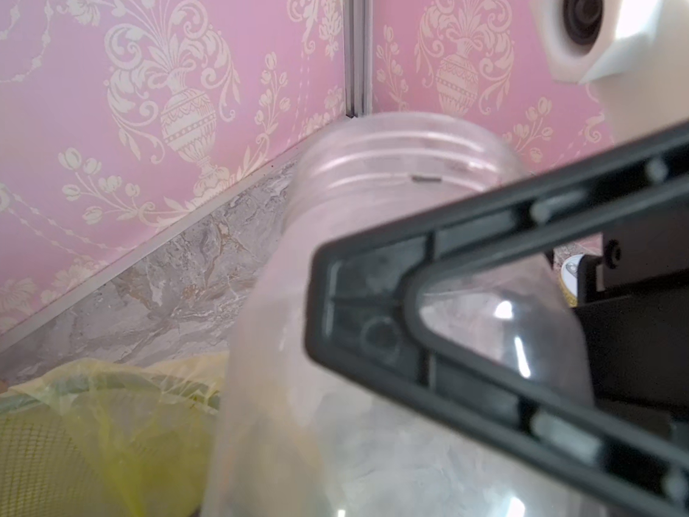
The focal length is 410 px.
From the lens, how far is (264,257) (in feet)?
1.997

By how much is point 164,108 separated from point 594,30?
1.868 ft

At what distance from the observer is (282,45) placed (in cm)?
66.2

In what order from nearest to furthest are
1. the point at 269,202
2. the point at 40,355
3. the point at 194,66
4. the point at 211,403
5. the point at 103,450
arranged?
the point at 211,403, the point at 103,450, the point at 40,355, the point at 194,66, the point at 269,202

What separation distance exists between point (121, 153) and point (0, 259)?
6.64 inches

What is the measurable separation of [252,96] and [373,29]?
0.247 metres

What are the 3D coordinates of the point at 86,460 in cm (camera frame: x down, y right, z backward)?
(10.0, -13.2, -23.7)

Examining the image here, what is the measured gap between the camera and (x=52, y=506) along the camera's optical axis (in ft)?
0.848

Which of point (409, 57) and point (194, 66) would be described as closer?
point (194, 66)

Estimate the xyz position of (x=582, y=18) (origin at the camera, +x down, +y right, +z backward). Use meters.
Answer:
(-0.063, 0.067, -0.108)

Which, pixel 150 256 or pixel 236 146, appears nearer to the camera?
pixel 150 256

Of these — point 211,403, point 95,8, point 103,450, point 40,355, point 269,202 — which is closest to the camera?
point 211,403

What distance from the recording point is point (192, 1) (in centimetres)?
54.0

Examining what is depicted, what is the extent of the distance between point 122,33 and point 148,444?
443mm

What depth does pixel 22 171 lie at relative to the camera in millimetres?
503

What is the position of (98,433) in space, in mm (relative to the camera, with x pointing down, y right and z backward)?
(81, -117, -220)

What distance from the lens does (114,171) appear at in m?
0.573

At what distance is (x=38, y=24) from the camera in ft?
1.484

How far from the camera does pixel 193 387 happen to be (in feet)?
0.676

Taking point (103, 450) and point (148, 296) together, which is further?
point (148, 296)

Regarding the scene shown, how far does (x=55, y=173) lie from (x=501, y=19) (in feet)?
1.926

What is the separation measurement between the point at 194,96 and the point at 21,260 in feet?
0.901

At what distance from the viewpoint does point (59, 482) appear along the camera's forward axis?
24.7 centimetres
